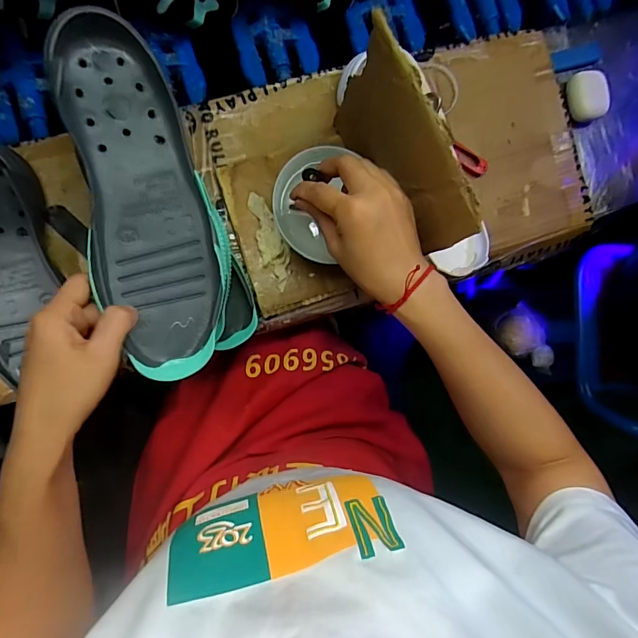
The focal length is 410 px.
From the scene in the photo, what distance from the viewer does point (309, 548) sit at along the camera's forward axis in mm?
246

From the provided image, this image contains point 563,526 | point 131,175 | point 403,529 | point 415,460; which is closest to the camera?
point 403,529

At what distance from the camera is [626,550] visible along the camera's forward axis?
24.7 cm

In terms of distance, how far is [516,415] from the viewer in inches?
12.70

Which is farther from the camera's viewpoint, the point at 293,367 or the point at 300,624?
the point at 293,367

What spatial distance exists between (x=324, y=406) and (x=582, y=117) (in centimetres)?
48.1

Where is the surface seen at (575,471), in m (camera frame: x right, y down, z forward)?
(0.209, 0.125, 0.336)

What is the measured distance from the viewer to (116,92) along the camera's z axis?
0.307 m

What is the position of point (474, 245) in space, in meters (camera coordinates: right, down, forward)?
(0.170, -0.080, 0.449)

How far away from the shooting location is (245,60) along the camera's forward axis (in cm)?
49.2

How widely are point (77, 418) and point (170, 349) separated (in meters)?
0.081

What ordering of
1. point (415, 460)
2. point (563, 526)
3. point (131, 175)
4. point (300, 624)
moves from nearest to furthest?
point (300, 624) → point (563, 526) → point (131, 175) → point (415, 460)

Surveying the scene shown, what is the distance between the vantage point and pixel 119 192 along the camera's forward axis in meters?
0.307

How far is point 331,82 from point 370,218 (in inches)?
9.71

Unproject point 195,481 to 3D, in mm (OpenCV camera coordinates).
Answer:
(-128, 169, 428)

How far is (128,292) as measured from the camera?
31.4 centimetres

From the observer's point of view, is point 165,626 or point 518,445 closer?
point 165,626

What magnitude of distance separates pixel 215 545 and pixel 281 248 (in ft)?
0.914

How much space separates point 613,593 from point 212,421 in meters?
0.368

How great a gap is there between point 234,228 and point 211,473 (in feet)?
0.848

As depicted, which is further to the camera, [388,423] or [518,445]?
[388,423]

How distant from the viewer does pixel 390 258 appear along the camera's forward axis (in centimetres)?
31.0

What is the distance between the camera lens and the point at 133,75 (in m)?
0.311
